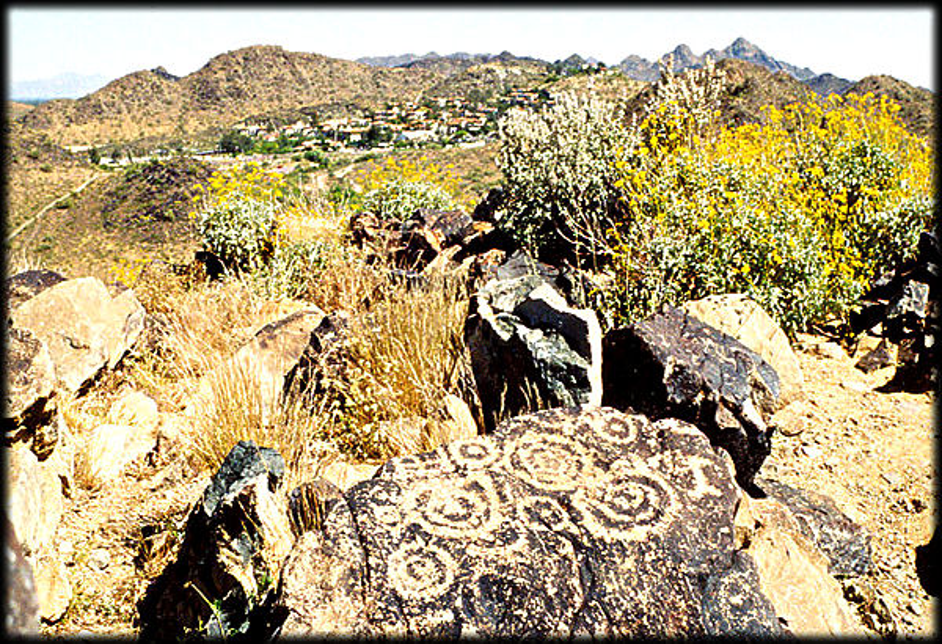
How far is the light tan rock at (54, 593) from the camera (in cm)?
275.4
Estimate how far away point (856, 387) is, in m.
4.371
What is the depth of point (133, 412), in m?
4.207
